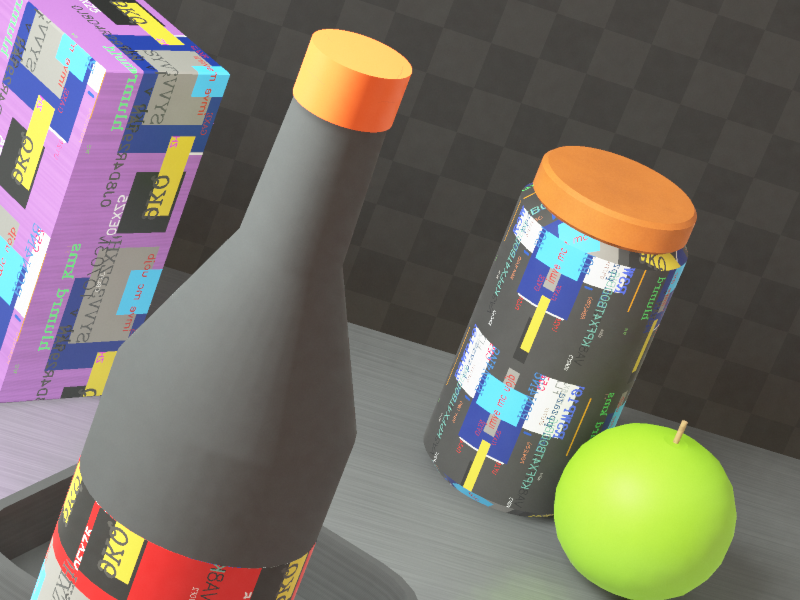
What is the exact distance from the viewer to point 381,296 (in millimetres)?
1442

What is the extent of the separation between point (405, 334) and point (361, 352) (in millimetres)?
100

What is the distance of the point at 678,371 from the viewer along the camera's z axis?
1464mm

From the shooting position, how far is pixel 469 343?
1252 mm

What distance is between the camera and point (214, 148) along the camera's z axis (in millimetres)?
1405

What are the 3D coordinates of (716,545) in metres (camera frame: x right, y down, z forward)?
(0.132, 0.102, 1.205)

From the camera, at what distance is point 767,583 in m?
1.289

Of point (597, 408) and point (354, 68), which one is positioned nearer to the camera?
point (354, 68)

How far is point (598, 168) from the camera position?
1.238 metres

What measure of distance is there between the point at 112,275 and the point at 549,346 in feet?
0.612

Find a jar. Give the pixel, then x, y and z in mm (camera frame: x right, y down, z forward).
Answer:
(559, 326), at (67, 11, 1218)

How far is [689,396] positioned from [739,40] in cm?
19.3

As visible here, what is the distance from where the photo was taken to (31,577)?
1025mm

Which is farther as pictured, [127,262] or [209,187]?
[209,187]

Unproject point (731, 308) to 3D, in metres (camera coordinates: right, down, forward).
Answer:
(0.166, 0.004, 1.449)

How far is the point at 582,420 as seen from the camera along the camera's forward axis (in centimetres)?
124.1

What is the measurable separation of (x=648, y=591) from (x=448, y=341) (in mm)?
278

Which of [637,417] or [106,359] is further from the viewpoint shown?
[637,417]
